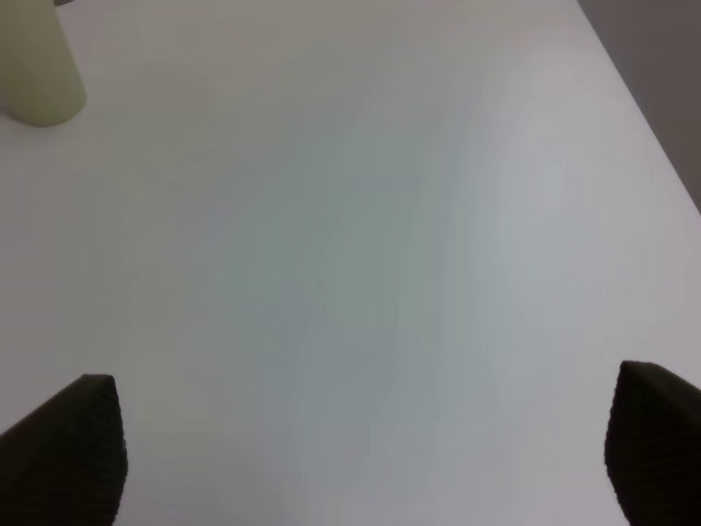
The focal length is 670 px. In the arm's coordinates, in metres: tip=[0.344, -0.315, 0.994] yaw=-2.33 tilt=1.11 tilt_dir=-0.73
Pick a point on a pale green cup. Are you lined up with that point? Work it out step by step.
Pale green cup: at (39, 66)
Going straight down, the gripper lands: below the image
Offset right in the image: about -0.217 m
Offset up in the image: about 0.361 m
Image right, in the arm's axes = (cos(yaw), sin(yaw)) = (cos(-2.33), sin(-2.33)) = (-0.688, -0.725)
Image up, in the arm's axes = (-sin(yaw), cos(yaw)) = (0.725, -0.688)
Move = offset right * image right + offset up * image up = -0.217 * (-0.688, -0.725) + 0.361 * (0.725, -0.688) = (0.411, -0.091) m
Target = tip + move = (0.344, -0.315) + (0.411, -0.091) = (0.755, -0.406) m
Distance to move = sqrt(0.411^2 + (-0.091)^2) = 0.421 m
Lined up (within 0.02 m)? 0.421 >= 0.02, so no
